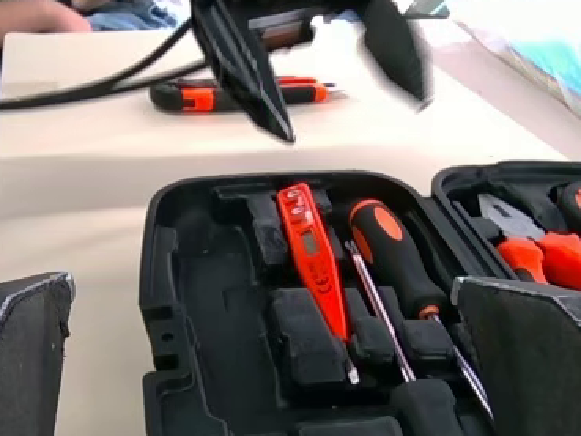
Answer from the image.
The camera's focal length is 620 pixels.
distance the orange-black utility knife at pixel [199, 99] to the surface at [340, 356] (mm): 277
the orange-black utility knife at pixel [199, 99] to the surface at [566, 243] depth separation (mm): 159
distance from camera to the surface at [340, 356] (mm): 230
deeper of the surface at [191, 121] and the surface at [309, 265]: surface at [191, 121]
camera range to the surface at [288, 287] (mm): 278
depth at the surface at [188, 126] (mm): 443
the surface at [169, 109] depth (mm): 456
